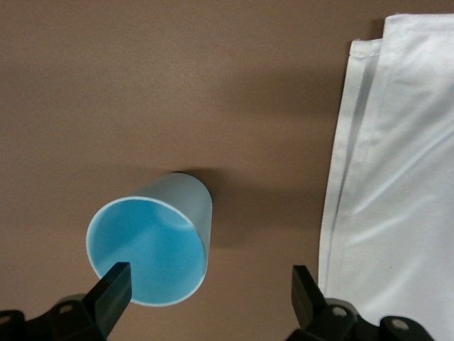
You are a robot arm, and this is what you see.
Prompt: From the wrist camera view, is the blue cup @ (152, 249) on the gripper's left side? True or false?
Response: True

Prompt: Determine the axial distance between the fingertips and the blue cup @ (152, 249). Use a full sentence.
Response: Along the tool axis, the blue cup @ (152, 249) sits beyond the tool tip by 2.3 in.

